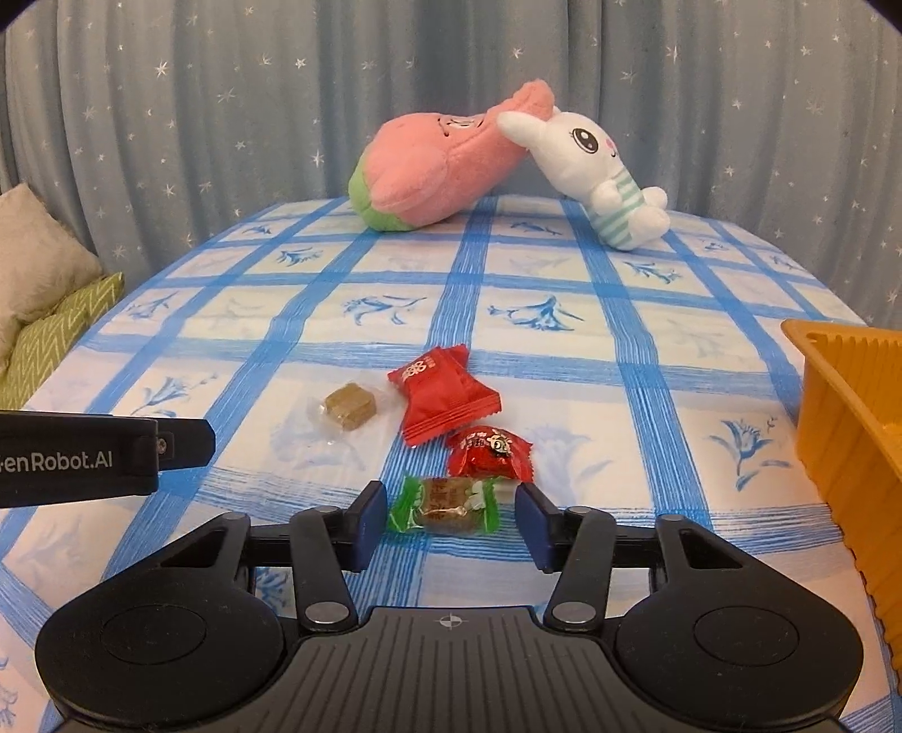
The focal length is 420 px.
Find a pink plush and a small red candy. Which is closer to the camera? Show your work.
Pink plush: pixel (440, 164), depth ≈ 35.7 cm
Small red candy: pixel (489, 451), depth ≈ 16.9 cm
Depths: 16.9 < 35.7
Answer: small red candy
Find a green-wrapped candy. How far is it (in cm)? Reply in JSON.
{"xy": [446, 505], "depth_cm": 15.0}
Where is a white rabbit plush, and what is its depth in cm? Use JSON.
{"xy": [592, 169], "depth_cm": 32.8}
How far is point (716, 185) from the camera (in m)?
0.548
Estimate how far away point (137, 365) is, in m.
0.251
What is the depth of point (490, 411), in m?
0.190
